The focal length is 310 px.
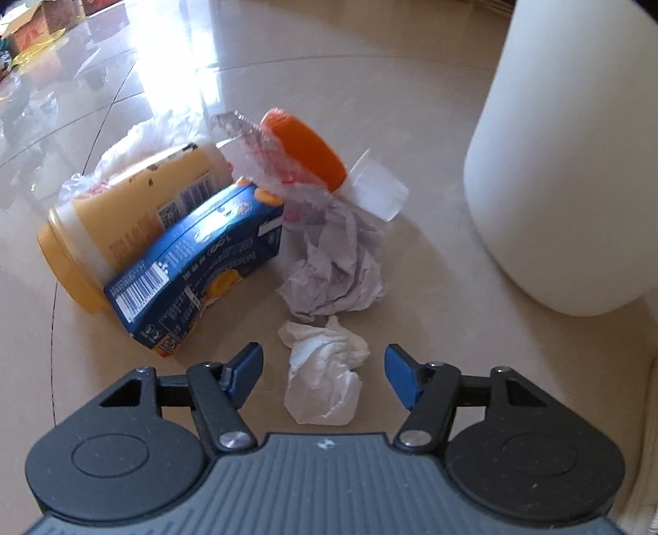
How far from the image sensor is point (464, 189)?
26.1cm

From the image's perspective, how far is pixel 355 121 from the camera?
0.291 meters

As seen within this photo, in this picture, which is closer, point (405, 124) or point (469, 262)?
point (469, 262)

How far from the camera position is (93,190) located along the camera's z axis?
0.490ft

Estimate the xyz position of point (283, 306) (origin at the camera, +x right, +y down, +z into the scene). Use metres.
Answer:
(-0.029, 0.020, 0.199)

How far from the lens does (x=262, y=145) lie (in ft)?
0.603

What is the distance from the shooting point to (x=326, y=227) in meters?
0.197

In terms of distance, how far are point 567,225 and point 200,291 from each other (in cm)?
23.1

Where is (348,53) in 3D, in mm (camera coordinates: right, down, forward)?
(32, -343, 380)

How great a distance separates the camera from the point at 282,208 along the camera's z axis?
0.605 ft

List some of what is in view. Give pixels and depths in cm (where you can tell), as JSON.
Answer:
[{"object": "clear wrapper", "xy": [263, 157]}, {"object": "yellow jar", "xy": [124, 222], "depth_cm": 15.6}, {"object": "small crumpled white tissue", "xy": [325, 377], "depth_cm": 15.9}, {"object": "grey paper wad", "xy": [337, 271], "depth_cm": 19.5}, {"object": "blue carton", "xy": [196, 263], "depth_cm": 15.4}, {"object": "white bin", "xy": [575, 164], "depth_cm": 11.8}]

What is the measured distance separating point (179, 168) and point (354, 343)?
16.1 cm

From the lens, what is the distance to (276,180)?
0.609 feet

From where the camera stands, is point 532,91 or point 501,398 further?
point 532,91

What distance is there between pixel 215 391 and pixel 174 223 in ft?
0.410

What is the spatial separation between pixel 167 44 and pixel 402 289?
2.090 ft

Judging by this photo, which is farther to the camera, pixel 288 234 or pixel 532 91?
pixel 288 234

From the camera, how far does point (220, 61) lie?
355 millimetres
